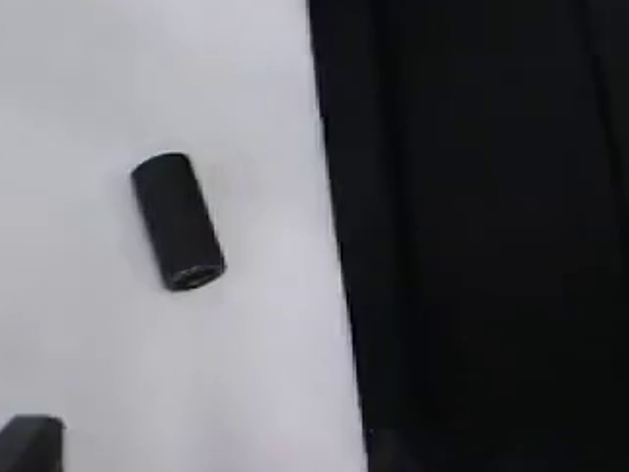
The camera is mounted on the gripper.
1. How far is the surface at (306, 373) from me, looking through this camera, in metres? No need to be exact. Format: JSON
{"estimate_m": 0.25}
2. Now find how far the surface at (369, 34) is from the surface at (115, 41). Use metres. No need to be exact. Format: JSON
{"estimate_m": 0.08}
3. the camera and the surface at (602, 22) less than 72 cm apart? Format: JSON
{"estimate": true}
